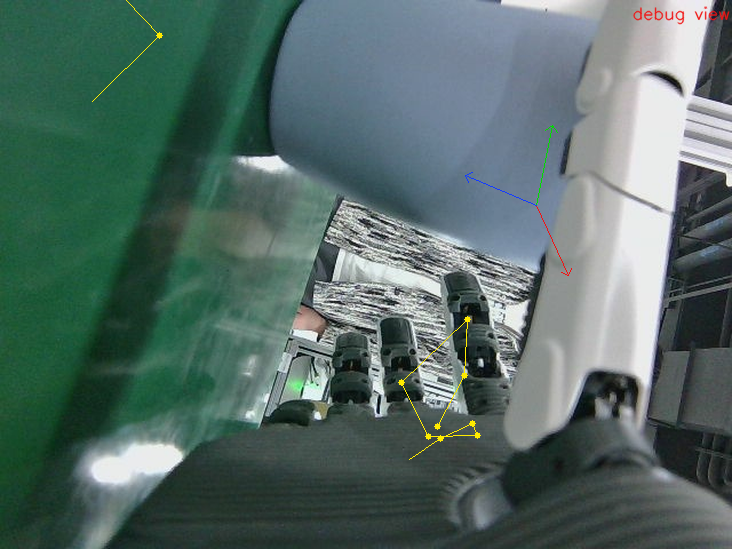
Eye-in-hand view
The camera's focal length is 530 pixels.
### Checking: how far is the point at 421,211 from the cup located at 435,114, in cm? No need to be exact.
approx. 3 cm

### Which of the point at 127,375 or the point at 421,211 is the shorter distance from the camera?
the point at 127,375

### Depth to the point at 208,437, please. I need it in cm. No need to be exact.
approx. 20 cm

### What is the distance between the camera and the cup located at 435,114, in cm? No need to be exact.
approx. 13 cm

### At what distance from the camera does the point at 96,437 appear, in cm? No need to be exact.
approx. 11 cm

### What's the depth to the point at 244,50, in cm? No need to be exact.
approx. 12 cm

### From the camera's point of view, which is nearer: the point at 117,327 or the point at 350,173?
the point at 117,327

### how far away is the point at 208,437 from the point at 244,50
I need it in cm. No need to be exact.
approx. 14 cm

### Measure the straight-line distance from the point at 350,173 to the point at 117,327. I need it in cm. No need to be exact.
approx. 8 cm

